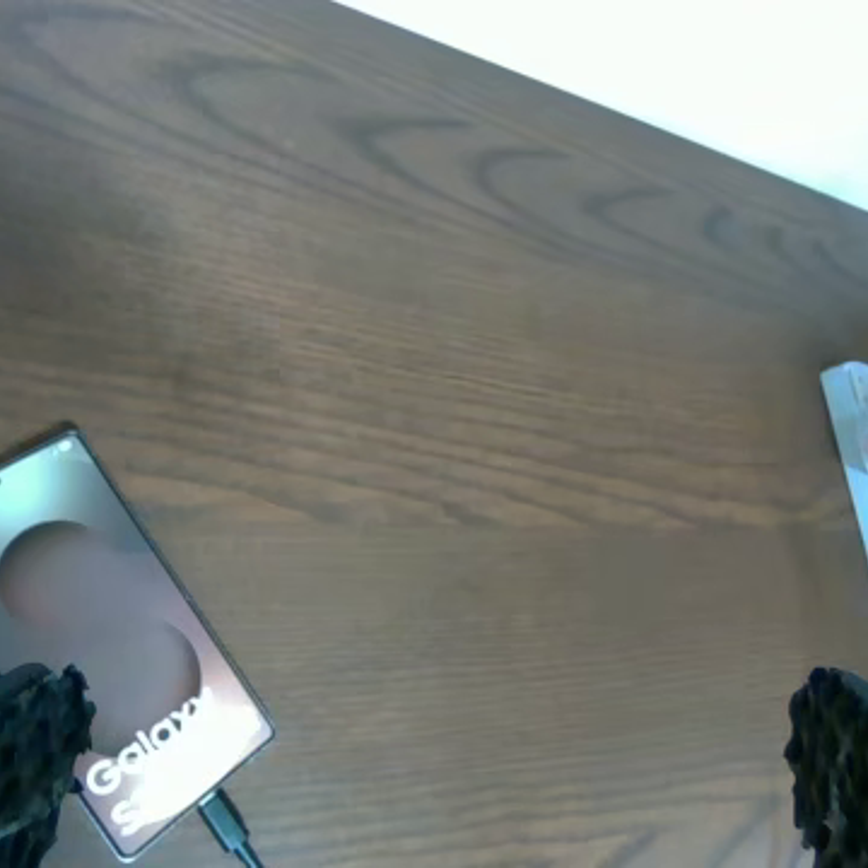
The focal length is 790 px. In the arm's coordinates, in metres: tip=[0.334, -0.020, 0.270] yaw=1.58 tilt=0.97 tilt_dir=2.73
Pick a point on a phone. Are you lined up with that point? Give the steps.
Phone: pixel (61, 589)
Spot straight below the gripper: (81, 743)
Offset right in the image ~ -0.018 m
Offset up in the image ~ 0.059 m
Image right, in the arm's axes = (cos(yaw), sin(yaw)) = (cos(1.58), sin(1.58)) = (-0.009, 1.000)
Image up, in the arm's axes = (-sin(yaw), cos(yaw)) = (-1.000, -0.009)
Move = offset right * image right + offset up * image up = -0.018 * (-0.009, 1.000) + 0.059 * (-1.000, -0.009) = (-0.059, -0.019) m
New position = tip + move = (0.334, -0.020) + (-0.059, -0.019) = (0.275, -0.039) m
Distance to move = sqrt((-0.059)**2 + (-0.019)**2) = 0.062 m
Lined up (within 0.02 m)? 0.062 >= 0.02, so no
